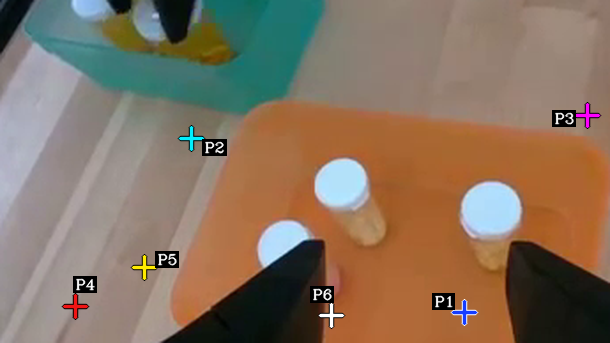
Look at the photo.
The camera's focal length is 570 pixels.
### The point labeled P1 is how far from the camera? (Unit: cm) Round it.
30 cm

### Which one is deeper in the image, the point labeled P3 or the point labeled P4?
The point labeled P4

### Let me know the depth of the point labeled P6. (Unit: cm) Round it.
32 cm

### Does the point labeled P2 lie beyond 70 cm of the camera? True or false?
False

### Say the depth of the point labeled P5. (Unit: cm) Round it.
38 cm

